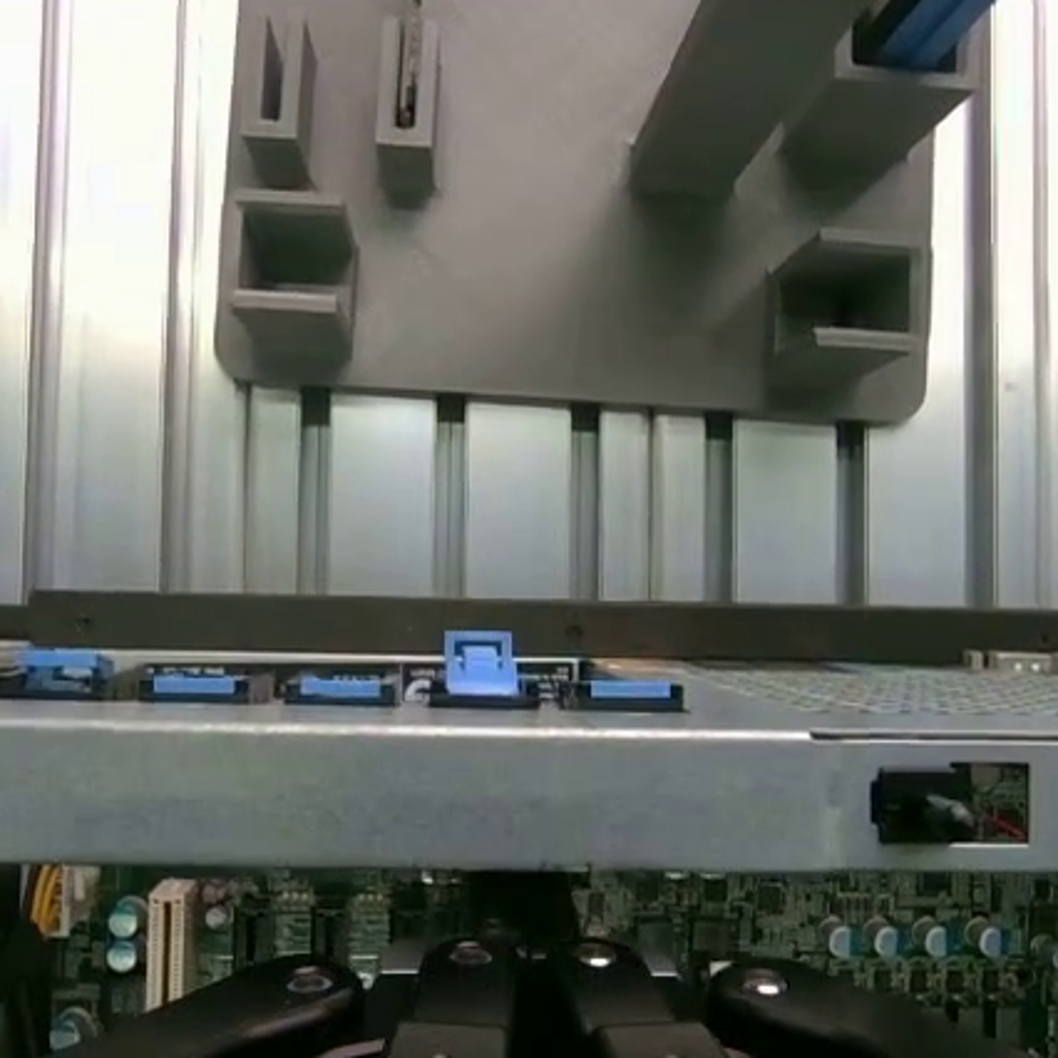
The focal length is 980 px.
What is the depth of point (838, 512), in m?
0.291
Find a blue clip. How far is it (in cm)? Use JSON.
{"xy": [480, 659], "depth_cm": 15.0}
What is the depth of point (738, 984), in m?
0.101
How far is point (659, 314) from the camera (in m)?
0.286
